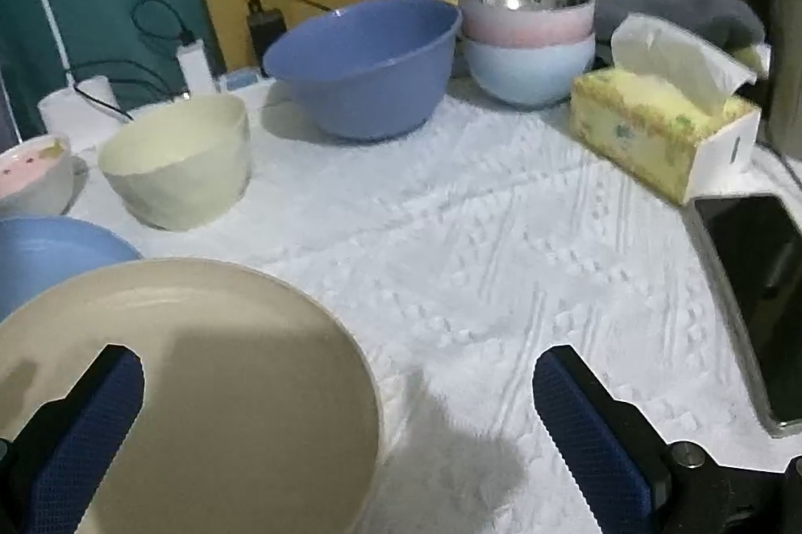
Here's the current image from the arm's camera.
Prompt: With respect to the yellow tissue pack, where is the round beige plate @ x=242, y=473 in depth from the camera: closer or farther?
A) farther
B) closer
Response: B)

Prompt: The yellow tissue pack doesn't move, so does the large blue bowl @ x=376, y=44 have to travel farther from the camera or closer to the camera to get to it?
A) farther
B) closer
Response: B)

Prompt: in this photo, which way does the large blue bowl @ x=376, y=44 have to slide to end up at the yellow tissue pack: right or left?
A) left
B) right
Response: B)

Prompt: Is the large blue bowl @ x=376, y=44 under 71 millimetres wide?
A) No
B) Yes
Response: A)

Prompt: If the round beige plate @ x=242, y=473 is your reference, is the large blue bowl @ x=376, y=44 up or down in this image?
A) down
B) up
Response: B)

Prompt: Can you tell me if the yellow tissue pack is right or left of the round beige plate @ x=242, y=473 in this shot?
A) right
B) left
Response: A)

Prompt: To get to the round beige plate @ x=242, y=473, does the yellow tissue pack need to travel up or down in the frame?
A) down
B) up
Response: A)

